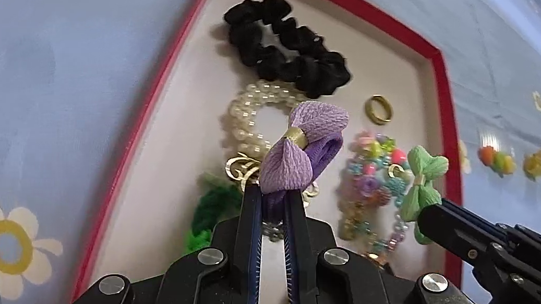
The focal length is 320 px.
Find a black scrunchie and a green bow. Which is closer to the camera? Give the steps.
Black scrunchie: pixel (315, 72), depth: about 19.1 cm
Green bow: pixel (425, 166), depth: about 16.7 cm
Depths: 16.7 < 19.1
Closer: green bow
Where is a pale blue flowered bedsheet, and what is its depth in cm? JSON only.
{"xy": [23, 22], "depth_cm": 15.2}
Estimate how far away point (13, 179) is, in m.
0.12
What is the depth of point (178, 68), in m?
0.18
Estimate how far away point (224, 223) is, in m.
0.10
